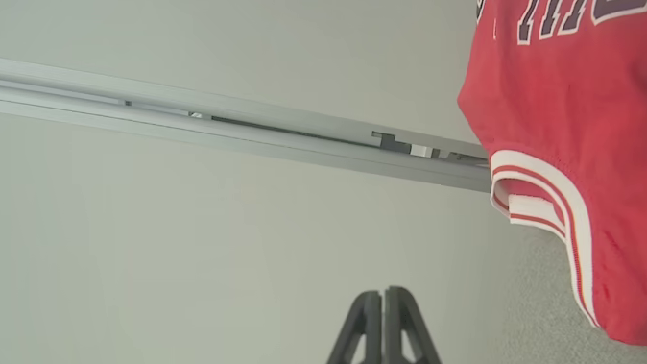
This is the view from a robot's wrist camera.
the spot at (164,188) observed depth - 0.725 meters
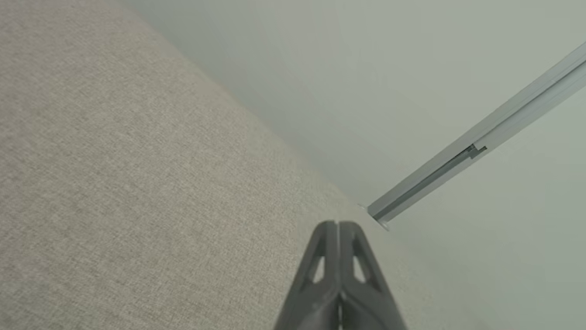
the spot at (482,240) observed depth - 0.798 meters
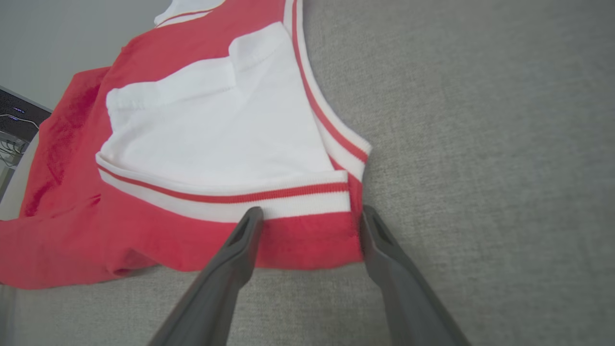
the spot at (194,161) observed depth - 0.129 meters
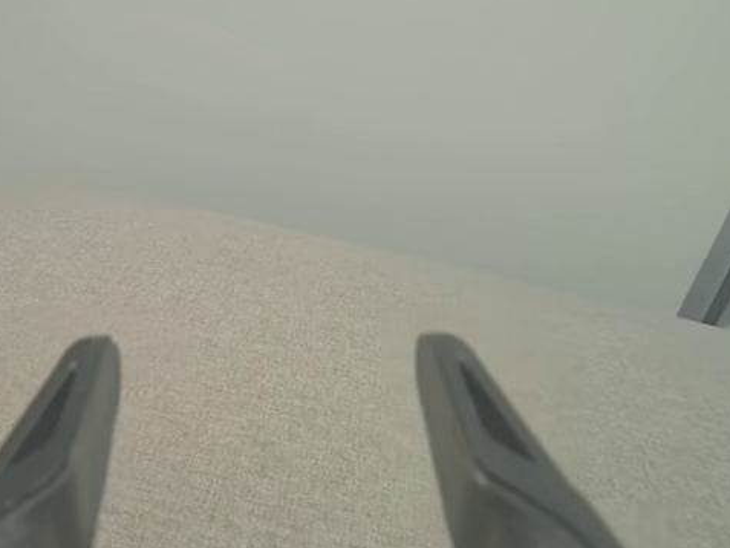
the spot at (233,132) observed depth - 0.764 meters
